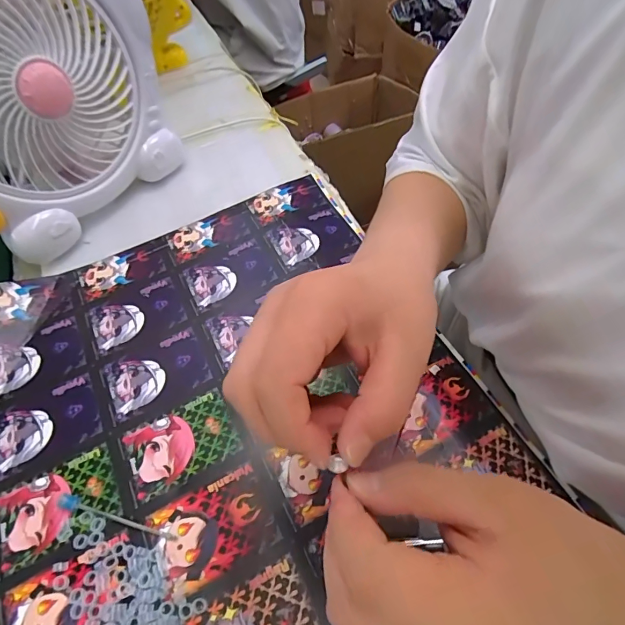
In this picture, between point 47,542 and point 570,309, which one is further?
point 47,542

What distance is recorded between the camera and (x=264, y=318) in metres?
0.18

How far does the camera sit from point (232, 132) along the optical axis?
1.732ft

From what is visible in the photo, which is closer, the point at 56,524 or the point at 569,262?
the point at 569,262

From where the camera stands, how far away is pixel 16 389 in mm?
349

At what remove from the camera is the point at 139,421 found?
33.0 cm

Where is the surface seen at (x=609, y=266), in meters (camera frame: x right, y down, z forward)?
(0.144, -0.022, 0.203)

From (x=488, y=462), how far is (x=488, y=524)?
15.9 cm

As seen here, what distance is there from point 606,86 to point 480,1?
127mm

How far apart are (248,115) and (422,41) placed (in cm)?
85.4

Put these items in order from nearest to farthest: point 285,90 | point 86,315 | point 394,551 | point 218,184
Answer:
point 394,551, point 86,315, point 218,184, point 285,90

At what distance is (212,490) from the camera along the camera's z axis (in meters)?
0.30

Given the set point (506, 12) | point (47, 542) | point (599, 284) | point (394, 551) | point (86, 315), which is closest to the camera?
point (394, 551)

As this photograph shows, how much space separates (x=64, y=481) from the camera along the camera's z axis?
307mm

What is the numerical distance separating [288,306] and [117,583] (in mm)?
229

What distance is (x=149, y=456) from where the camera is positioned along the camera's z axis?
0.32 m

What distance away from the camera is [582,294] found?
0.703 ft

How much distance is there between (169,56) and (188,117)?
14.5 cm

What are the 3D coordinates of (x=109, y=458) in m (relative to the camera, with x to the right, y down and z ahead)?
(-0.153, 0.110, 0.316)

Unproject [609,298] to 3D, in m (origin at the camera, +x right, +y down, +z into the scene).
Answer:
(0.145, -0.007, 0.204)

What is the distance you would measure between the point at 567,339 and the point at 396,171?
0.666 feet

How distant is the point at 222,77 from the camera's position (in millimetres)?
607

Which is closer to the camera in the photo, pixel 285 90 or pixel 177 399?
pixel 177 399
